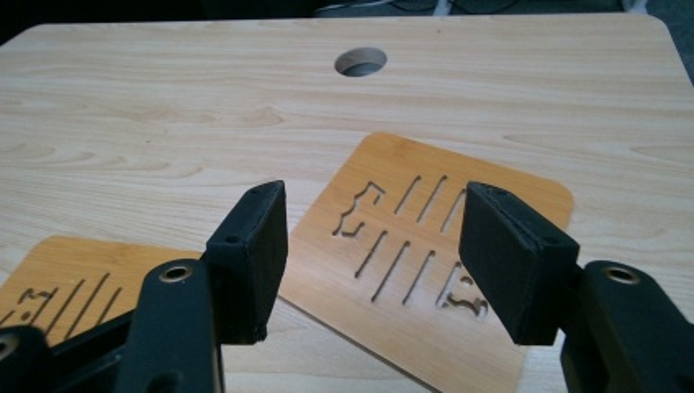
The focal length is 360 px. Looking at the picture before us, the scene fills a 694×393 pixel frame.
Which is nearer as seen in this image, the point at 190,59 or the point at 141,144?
the point at 141,144

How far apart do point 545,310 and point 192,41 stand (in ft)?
1.510

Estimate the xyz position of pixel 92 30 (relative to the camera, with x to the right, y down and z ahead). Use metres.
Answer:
(-0.352, -0.230, 0.490)

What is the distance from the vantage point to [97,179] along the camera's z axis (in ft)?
0.958

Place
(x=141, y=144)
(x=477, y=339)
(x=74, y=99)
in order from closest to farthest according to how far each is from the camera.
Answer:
(x=477, y=339) < (x=141, y=144) < (x=74, y=99)

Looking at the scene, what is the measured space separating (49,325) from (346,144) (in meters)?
0.216

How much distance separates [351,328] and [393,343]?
0.023 metres

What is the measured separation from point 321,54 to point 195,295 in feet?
1.089

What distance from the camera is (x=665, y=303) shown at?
0.198ft

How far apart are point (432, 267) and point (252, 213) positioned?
13.8cm

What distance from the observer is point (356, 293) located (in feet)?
0.640

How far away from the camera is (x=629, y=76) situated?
0.266 metres

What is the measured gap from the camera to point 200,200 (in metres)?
0.258

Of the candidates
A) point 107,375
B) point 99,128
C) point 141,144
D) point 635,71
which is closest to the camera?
point 107,375

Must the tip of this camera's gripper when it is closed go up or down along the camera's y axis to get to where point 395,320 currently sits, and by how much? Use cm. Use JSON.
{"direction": "down", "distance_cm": 5.7}

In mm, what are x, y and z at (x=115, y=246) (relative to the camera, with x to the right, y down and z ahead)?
(-154, 33, 235)

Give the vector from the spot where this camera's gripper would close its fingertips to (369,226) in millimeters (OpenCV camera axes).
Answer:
(5, 12, 108)

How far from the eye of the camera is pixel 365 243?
214 mm

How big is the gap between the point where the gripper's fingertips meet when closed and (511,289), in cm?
4.6

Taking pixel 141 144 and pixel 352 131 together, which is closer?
pixel 352 131

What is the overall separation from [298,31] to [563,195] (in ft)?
1.032

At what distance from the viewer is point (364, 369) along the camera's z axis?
0.562 ft

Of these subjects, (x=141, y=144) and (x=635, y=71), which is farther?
(x=141, y=144)

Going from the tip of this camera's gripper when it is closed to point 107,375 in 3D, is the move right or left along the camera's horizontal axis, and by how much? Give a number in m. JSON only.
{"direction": "left", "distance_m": 0.051}

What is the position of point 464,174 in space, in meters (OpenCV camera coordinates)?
(0.077, -0.014, 0.232)

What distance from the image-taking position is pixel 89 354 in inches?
2.49

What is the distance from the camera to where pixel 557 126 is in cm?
24.6
